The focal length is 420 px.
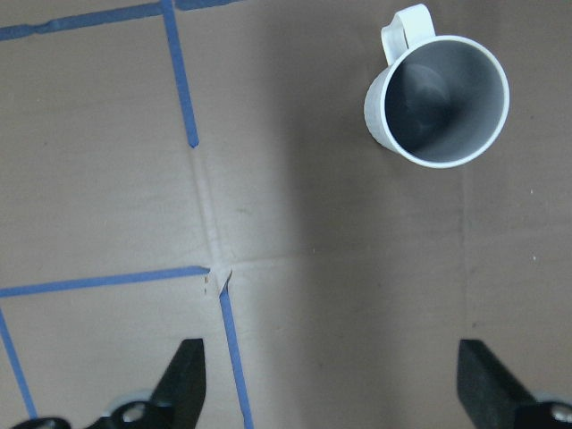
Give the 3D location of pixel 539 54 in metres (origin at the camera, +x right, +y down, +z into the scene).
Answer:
(0.201, -0.130, 0.341)

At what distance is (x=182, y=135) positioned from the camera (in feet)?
1.212

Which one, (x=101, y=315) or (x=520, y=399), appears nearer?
(x=520, y=399)

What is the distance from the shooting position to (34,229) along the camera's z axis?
0.398 meters

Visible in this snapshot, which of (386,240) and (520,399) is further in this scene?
(386,240)

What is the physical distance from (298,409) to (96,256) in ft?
0.858

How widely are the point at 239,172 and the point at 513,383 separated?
0.302 m

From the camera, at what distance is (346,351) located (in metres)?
0.424

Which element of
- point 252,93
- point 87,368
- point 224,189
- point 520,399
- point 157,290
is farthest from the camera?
point 87,368

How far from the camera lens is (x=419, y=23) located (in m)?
0.260

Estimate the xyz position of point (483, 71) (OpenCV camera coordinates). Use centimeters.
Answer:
(12.2, -9.2, 26.8)

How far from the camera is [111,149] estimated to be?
37.5 cm

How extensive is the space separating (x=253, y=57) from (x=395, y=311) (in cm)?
26.9

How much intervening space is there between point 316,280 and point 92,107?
25.6cm

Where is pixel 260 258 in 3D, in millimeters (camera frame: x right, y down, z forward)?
(-32, 43, 399)

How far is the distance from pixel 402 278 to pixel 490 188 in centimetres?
11.4

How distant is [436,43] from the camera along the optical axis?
25.8 cm

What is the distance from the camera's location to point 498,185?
1.218ft

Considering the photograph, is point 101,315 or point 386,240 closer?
point 386,240

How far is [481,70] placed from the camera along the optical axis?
0.883 ft

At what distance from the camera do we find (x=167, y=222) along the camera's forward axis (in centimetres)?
39.2

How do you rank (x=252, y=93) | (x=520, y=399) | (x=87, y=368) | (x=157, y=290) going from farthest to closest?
(x=87, y=368) → (x=157, y=290) → (x=252, y=93) → (x=520, y=399)

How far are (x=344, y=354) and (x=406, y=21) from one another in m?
0.311
